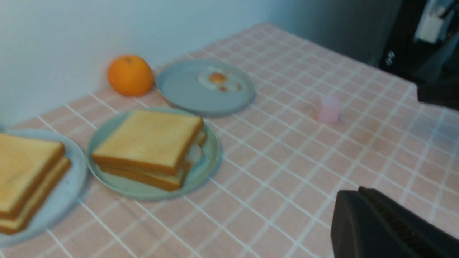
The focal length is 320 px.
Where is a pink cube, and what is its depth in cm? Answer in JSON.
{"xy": [327, 109], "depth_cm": 57.6}
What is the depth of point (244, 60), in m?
0.756
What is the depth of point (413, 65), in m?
0.845
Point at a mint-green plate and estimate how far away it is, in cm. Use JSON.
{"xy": [133, 189], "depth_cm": 43.5}
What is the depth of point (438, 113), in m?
0.659
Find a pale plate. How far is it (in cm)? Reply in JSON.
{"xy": [61, 201], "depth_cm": 41.0}
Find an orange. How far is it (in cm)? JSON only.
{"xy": [129, 72], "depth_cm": 57.2}
